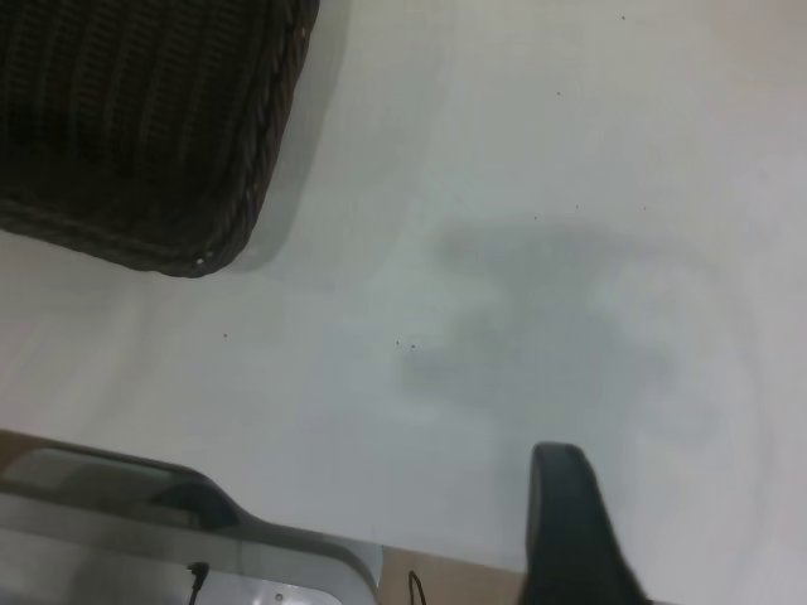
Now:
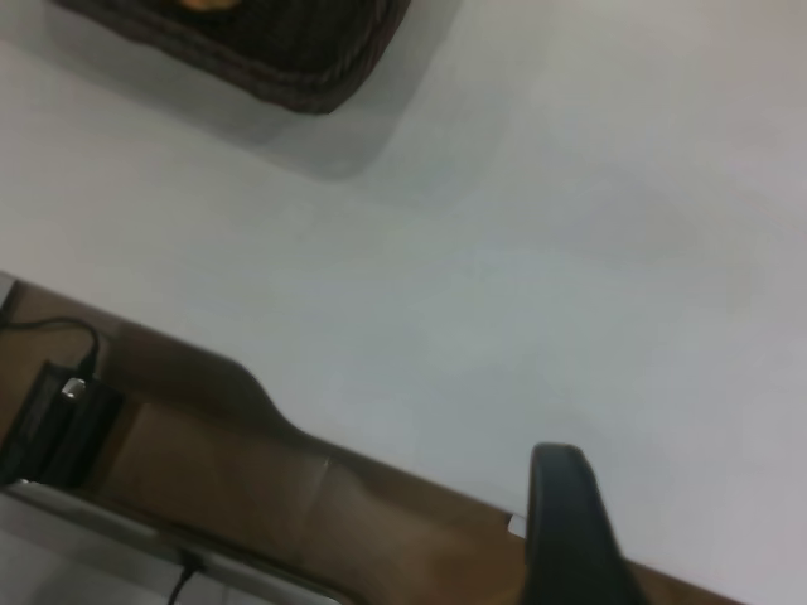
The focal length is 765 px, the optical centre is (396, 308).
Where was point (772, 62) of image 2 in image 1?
[682, 63]
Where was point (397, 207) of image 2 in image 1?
[314, 291]
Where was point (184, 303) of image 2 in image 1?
[128, 422]
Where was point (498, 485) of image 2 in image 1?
[449, 540]
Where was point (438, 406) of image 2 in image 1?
[385, 479]
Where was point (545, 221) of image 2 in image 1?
[462, 282]
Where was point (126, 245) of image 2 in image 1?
[57, 374]
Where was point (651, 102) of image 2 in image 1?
[556, 134]
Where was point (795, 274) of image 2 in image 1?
[710, 297]
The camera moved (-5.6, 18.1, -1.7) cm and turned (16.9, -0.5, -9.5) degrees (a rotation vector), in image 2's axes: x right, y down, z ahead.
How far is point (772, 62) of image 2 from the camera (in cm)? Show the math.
In image 1: (682, 63)
Lens distortion: small
Corrected for the turn = (682, 63) rotated by (-16.9, 0.5, 9.5) degrees = (695, 344)
Shift in y = 344 - 62 = 282 px
Pixels from centre = 344 - 308 = 36 px
Depth = (focal length * move down - pixels from centre * move ahead) / shift = (765 * 18.1 - 36 * (-1.7)) / 282 = (13846.5 - (-61.2)) / 282 = 13907.7 / 282 = 49.3 cm
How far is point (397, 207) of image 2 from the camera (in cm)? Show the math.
In image 1: (314, 291)
Lens distortion: small
Corrected for the turn = (314, 291) rotated by (-16.9, 0.5, 9.5) degrees = (303, 507)
Shift in y = 507 - 207 = 300 px
Pixels from centre = 507 - 308 = 199 px
Depth = (focal length * move down - pixels from centre * move ahead) / shift = (765 * 18.1 - 199 * (-1.7)) / 300 = (13846.5 - (-338.3)) / 300 = 14184.8 / 300 = 47.3 cm
